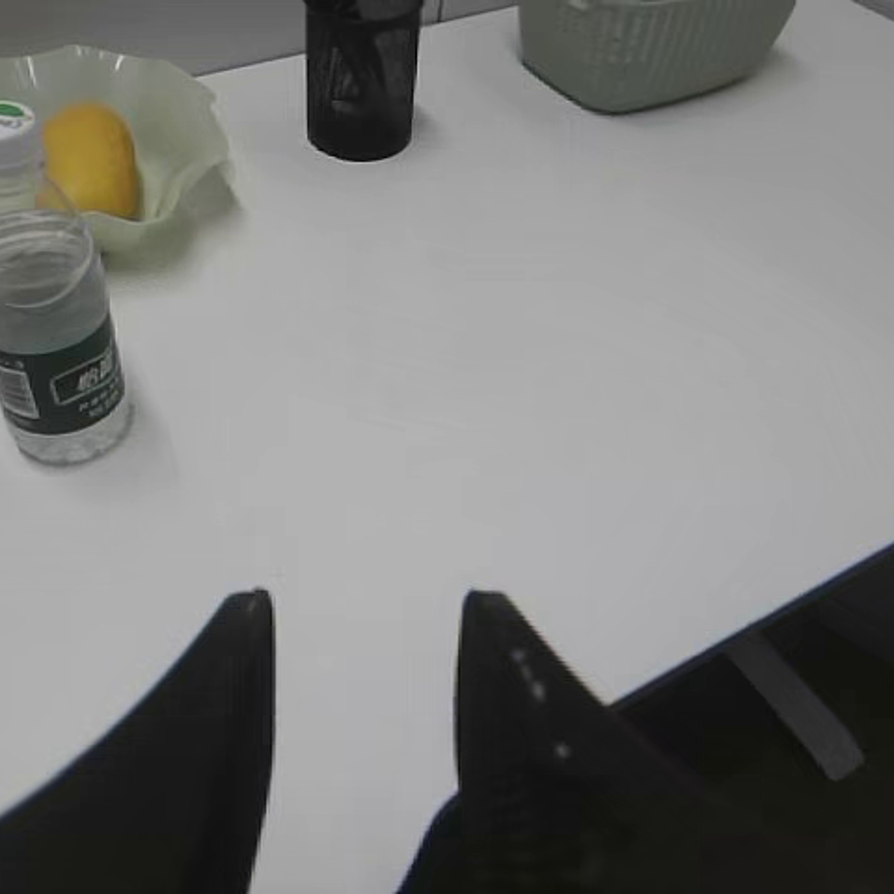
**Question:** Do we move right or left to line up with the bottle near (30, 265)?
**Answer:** left

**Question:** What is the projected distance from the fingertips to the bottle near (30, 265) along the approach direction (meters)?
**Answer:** 0.267

